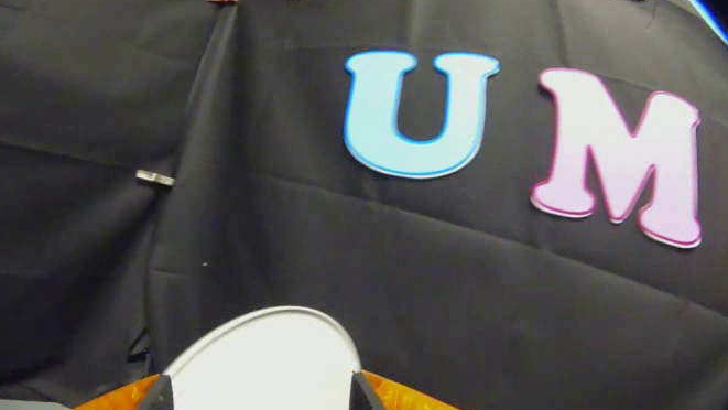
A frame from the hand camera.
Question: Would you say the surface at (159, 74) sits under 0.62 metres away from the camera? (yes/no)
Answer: no

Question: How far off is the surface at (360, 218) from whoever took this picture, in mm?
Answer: 782

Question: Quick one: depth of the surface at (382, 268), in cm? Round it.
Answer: 74

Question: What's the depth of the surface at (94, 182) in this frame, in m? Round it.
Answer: 0.75

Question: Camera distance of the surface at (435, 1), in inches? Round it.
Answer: 31

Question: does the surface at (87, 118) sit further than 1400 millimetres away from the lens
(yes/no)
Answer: no

